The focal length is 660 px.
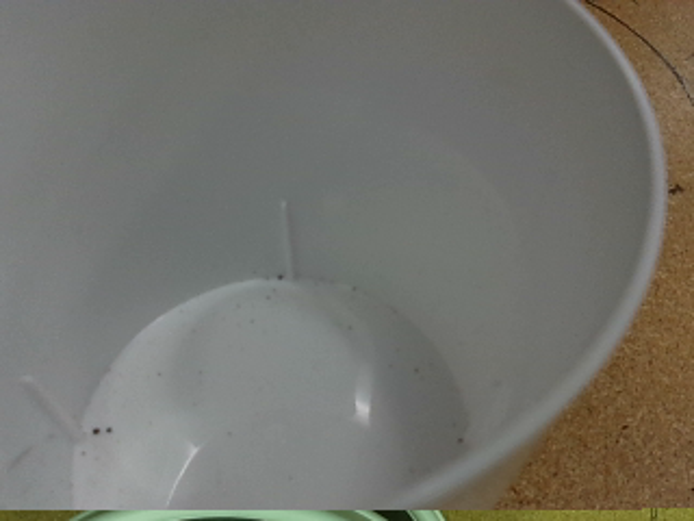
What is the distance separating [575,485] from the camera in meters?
0.23

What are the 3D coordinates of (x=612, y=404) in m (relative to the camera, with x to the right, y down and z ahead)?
(0.095, 0.054, 0.250)

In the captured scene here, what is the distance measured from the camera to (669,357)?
262 millimetres

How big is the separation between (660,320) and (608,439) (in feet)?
0.20

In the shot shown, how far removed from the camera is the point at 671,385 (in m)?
0.26

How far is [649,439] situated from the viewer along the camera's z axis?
0.791ft

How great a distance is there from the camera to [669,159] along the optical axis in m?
0.33

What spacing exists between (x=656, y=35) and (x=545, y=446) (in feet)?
0.92

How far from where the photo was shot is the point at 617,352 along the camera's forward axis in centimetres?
26.4

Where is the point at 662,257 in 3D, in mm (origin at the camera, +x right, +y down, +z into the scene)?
(134, -1, 295)

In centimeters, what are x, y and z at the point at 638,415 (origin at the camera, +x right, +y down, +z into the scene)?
(10.4, 5.7, 24.7)

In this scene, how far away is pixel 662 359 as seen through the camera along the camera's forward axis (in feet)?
0.86

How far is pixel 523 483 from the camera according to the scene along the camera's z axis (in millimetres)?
231

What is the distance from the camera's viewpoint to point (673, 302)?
0.28 m

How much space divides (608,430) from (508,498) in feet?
0.15
